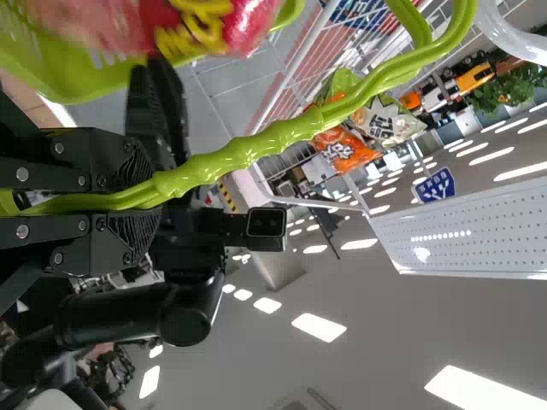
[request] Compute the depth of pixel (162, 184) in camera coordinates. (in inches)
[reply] Around 6.1 inches
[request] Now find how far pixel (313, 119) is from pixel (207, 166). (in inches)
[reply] Around 2.0 inches
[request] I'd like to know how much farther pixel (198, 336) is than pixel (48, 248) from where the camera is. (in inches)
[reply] Around 11.1 inches
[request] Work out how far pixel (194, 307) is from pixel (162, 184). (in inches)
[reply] Around 11.1 inches
